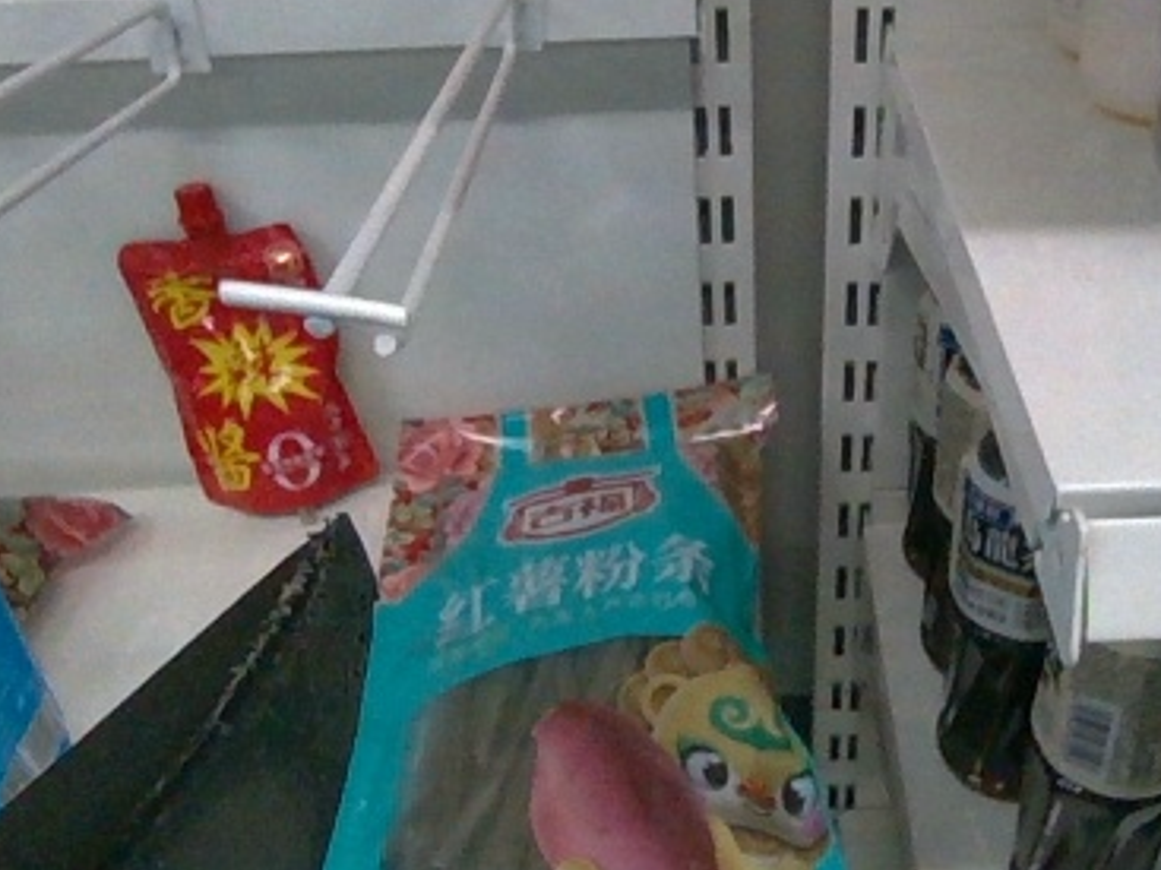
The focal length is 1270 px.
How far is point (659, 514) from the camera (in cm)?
59.4
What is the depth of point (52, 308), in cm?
63.4
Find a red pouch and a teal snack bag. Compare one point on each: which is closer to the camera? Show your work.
Red pouch: at (273, 425), depth ≈ 64.9 cm
Teal snack bag: at (583, 833), depth ≈ 44.1 cm
Compare the depths: 44.1 < 64.9
Closer to the camera: teal snack bag
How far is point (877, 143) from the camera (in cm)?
62.6
